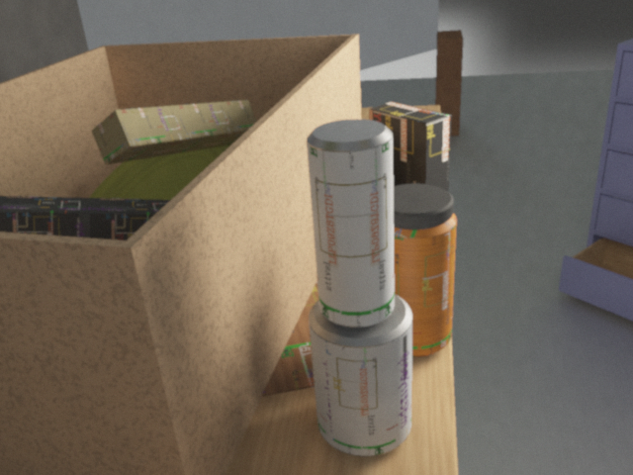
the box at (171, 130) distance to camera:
0.582m
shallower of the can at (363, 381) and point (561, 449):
The can at (363, 381)
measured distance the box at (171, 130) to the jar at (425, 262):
0.275m
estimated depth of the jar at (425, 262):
0.502m
